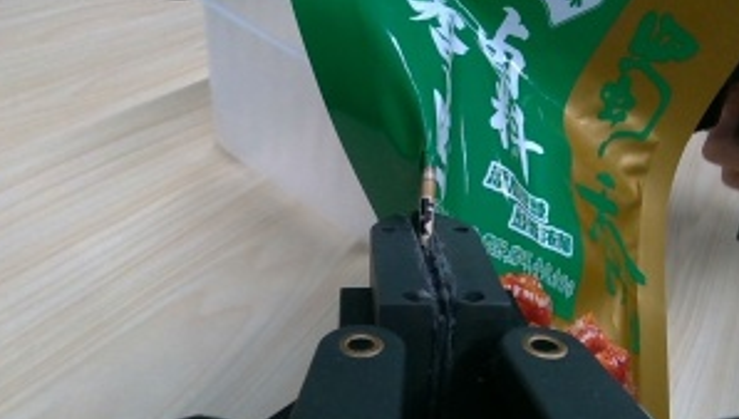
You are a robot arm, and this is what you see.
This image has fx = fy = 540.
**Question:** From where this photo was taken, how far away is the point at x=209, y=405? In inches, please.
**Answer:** Somewhere near 8.0 inches.

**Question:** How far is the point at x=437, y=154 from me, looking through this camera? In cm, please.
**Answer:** That's 11.7 centimetres.

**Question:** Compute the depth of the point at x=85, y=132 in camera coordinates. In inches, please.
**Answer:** 11.9 inches, roughly.

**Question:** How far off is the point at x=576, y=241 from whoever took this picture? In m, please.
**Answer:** Somewhere near 0.145 metres.

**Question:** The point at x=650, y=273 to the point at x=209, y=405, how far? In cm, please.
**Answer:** The distance is about 16.1 centimetres.

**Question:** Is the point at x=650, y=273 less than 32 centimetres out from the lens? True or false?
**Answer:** True

